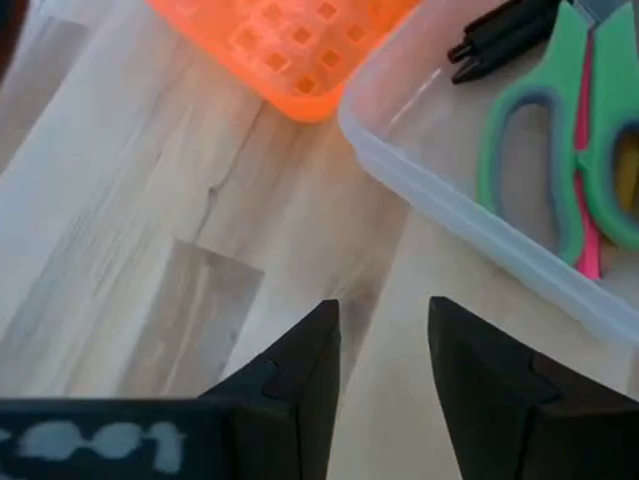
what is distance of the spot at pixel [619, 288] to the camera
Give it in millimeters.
145 mm
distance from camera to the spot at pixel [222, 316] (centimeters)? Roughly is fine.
16 cm
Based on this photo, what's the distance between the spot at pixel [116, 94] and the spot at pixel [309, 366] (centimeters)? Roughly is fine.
19 cm
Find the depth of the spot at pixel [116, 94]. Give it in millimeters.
206 mm
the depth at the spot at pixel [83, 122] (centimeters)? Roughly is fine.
20 cm
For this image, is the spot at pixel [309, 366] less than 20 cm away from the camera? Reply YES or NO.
YES
